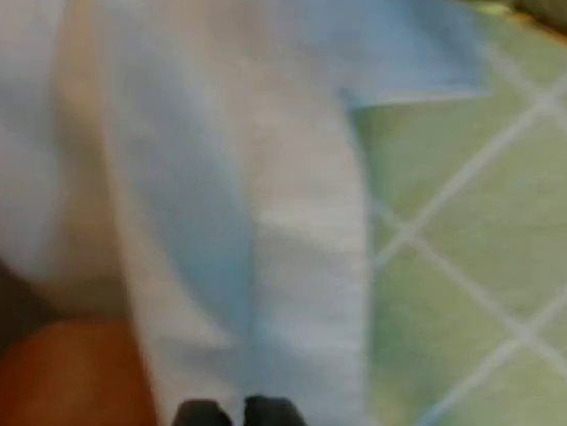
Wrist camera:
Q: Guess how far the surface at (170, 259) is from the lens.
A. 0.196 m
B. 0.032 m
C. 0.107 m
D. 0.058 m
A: A.
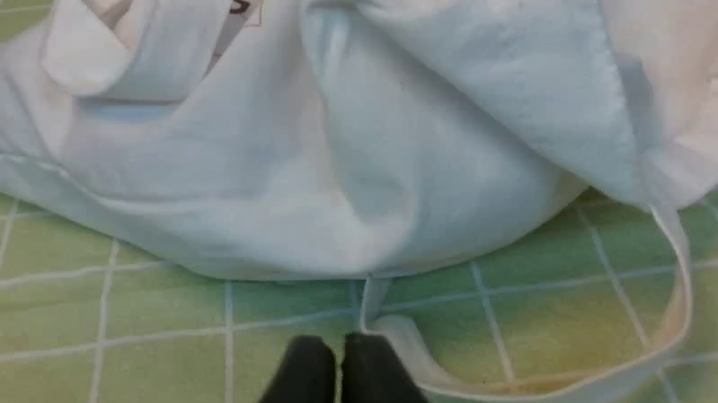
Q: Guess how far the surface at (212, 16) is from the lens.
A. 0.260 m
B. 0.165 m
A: A.
